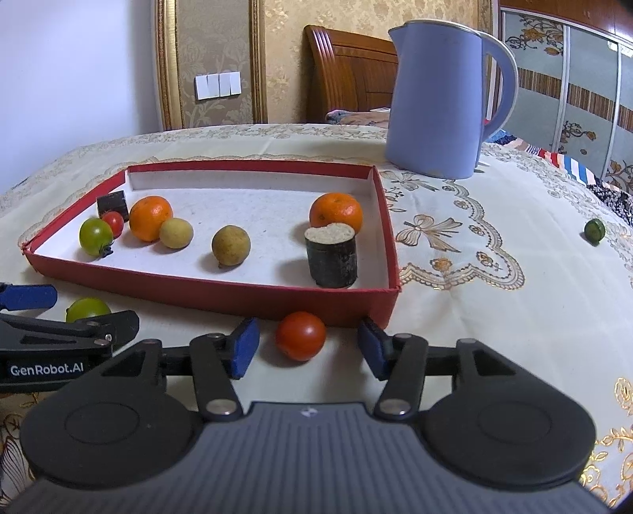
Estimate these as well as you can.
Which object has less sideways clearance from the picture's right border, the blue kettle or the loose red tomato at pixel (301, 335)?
the blue kettle

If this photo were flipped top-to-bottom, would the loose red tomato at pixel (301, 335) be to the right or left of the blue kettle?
left

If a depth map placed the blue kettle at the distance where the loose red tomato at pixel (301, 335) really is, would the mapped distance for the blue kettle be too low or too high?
too low

